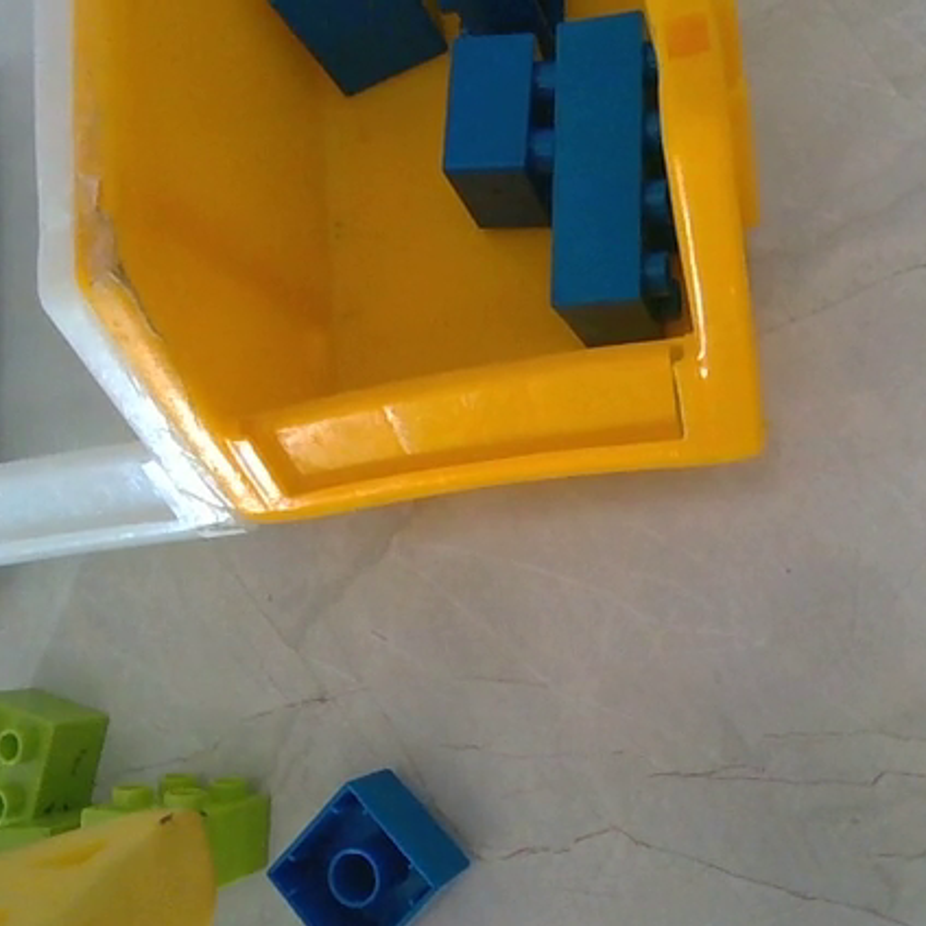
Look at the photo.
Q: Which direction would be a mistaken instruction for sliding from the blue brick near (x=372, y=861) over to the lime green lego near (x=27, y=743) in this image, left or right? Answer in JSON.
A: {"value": "right"}
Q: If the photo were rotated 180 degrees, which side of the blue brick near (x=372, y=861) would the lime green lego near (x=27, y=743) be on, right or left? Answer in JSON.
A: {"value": "right"}
